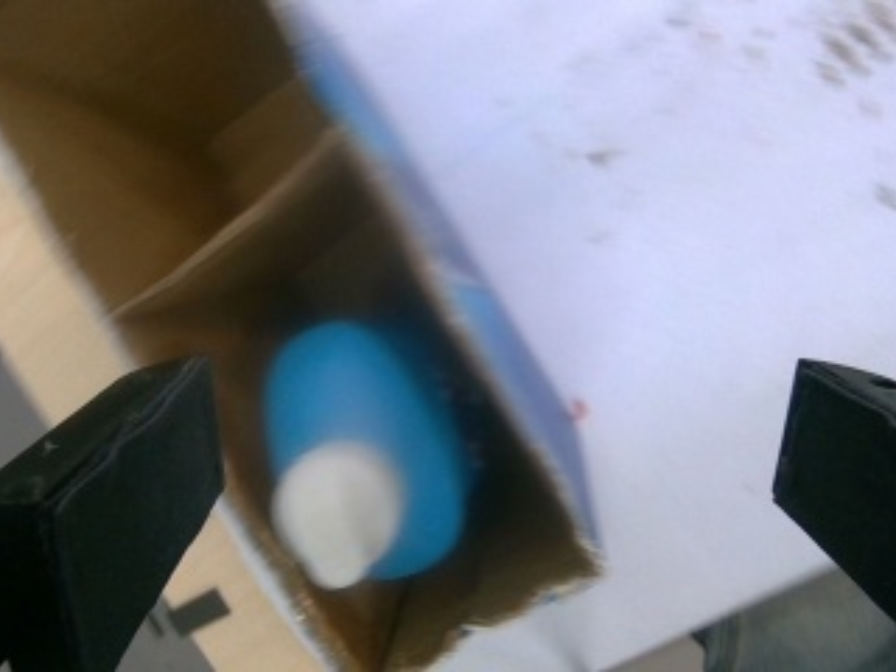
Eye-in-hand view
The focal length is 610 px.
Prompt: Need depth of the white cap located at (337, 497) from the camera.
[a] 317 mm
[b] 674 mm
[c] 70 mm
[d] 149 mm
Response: d

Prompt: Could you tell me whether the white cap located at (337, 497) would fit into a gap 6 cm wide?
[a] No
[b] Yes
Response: b

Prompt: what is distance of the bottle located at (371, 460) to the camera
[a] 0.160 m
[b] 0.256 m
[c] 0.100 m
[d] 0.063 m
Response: a

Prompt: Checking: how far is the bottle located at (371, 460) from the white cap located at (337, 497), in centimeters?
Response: 1.5 cm.

